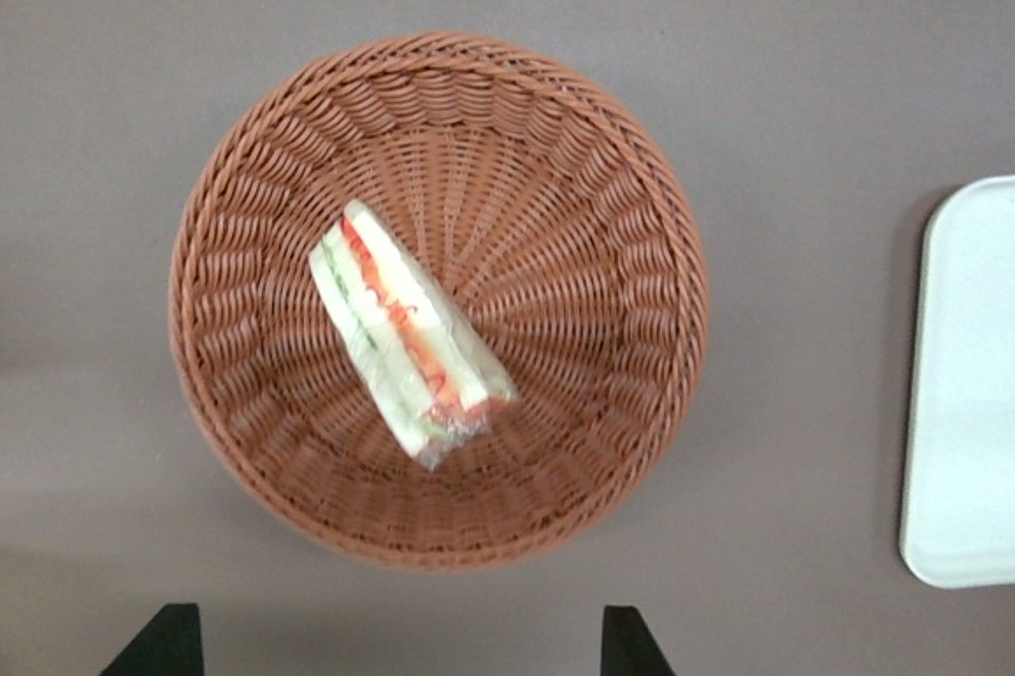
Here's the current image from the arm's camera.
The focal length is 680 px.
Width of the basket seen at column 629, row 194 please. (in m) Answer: Just about 0.286 meters.
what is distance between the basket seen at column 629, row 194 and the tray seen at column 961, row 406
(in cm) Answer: Close to 26.9 centimeters.
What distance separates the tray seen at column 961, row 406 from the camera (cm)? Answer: Maybe 43.4 centimeters.
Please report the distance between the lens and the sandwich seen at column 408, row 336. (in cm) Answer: The depth is 32.4 centimeters.
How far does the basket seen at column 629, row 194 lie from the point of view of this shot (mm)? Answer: Somewhere near 360 millimeters.
